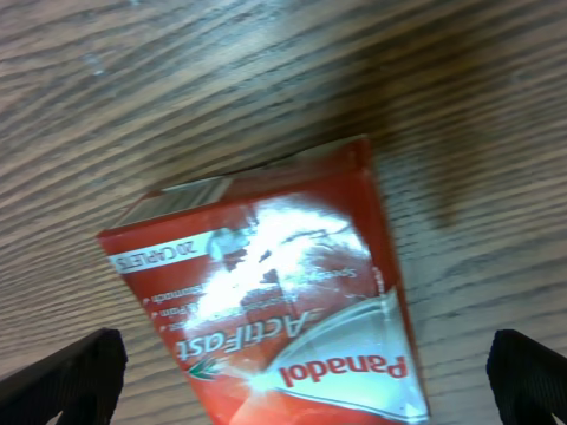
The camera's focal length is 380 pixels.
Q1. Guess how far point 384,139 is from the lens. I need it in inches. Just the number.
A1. 4.2

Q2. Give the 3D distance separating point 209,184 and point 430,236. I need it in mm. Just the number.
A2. 70

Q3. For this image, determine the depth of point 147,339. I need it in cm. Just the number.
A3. 15.9

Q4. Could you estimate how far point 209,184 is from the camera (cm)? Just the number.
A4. 10.9

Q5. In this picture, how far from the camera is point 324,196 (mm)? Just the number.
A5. 85

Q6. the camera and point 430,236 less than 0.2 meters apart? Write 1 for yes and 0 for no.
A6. 1

